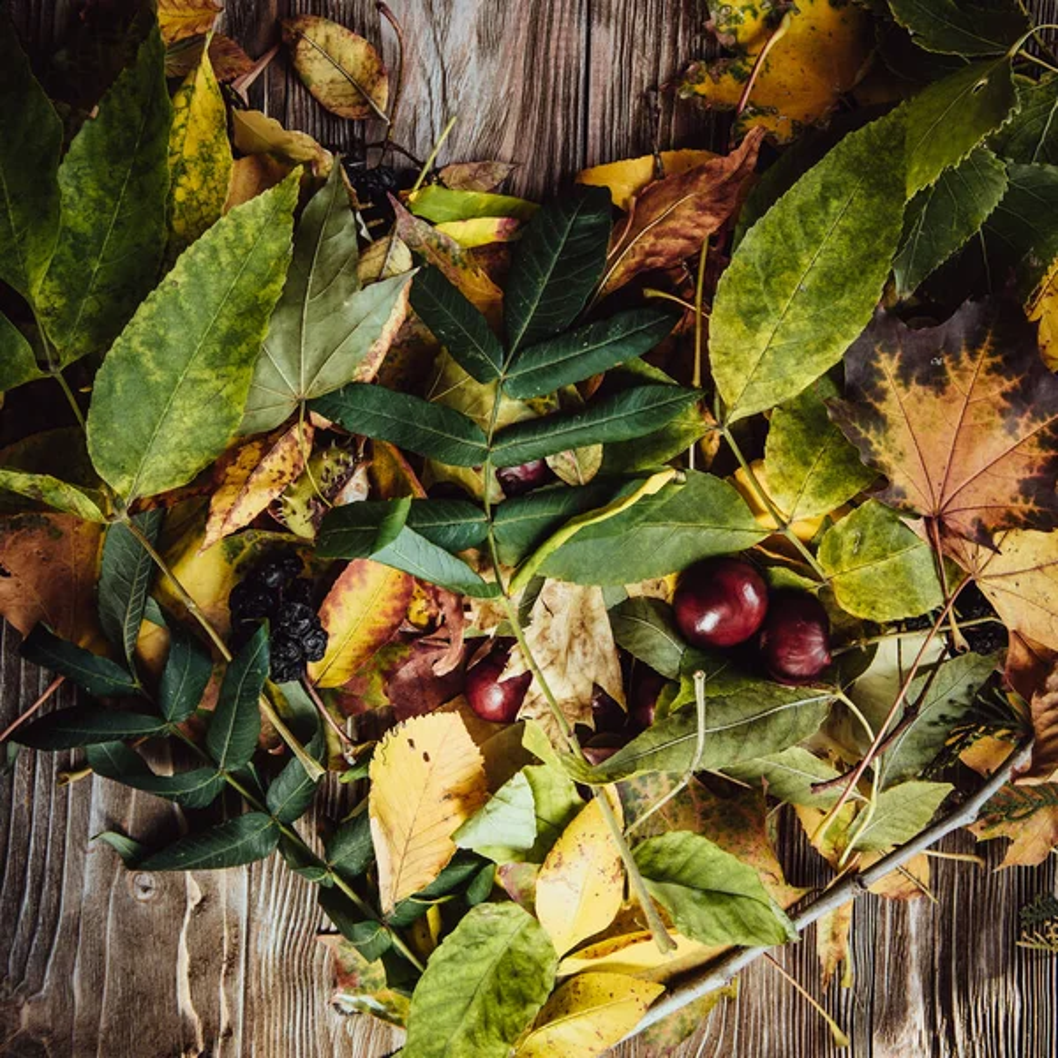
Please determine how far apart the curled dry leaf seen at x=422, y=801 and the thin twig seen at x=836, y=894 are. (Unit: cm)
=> 14.6 centimeters
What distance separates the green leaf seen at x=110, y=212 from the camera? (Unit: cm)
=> 42.9 centimeters
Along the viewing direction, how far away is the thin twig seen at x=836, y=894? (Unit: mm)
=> 515 millimeters
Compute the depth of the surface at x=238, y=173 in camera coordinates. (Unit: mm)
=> 459 millimeters
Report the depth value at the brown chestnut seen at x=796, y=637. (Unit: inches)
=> 18.7 inches
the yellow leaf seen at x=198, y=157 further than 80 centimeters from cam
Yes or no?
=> No
